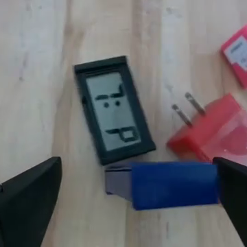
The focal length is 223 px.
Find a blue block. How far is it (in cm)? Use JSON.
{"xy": [173, 185], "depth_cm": 8.0}
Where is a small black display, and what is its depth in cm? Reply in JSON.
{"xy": [113, 129], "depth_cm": 13.4}
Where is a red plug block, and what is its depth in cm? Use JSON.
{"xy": [229, 137], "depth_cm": 13.4}
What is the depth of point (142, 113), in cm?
13.9
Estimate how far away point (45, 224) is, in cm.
9.0
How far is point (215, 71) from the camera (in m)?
0.17
